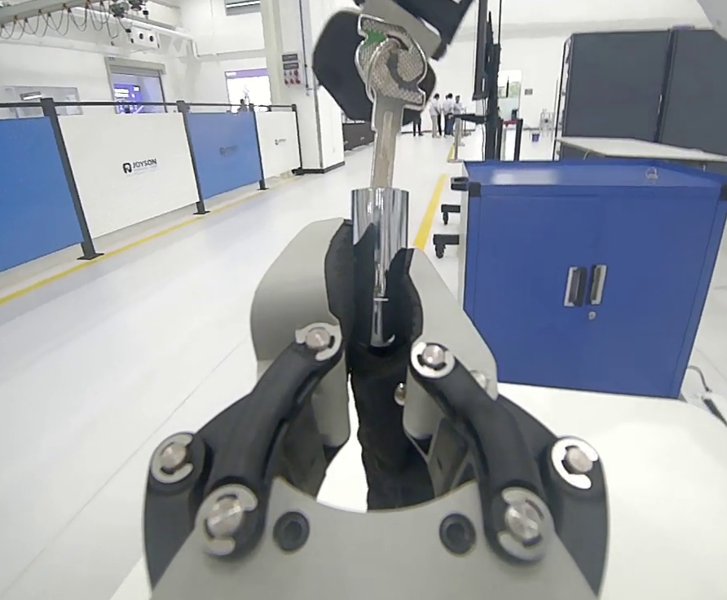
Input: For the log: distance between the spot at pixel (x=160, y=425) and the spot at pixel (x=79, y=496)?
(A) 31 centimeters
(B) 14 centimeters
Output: A
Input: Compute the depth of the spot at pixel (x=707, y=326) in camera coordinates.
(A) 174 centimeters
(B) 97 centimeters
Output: A
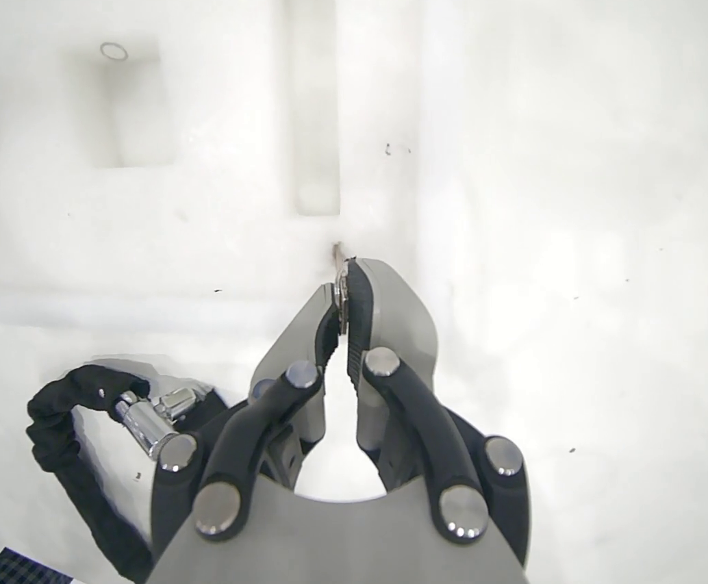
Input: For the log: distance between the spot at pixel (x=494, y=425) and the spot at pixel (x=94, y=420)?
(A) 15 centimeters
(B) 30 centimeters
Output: B
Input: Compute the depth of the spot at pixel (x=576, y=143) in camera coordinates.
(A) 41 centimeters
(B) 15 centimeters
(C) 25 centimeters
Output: B
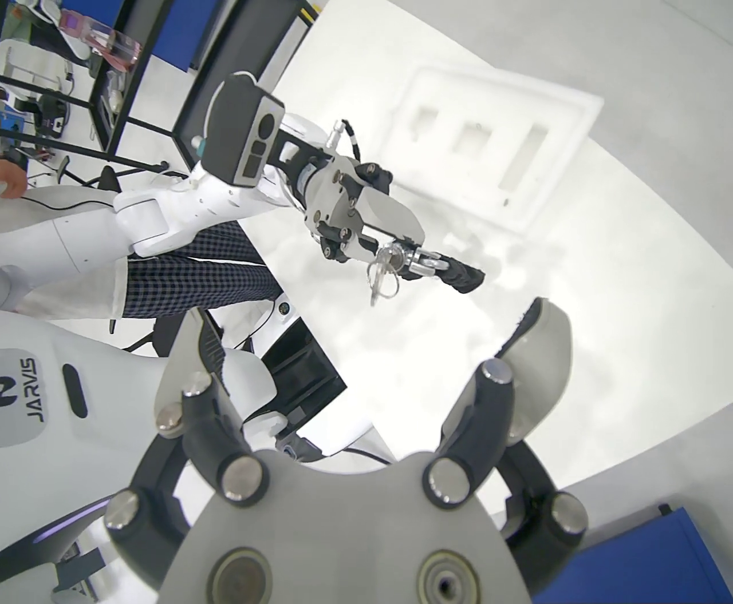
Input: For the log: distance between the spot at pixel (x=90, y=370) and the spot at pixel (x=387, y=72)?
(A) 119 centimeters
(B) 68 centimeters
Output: B
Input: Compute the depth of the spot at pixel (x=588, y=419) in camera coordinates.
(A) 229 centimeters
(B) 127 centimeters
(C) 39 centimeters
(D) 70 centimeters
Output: C
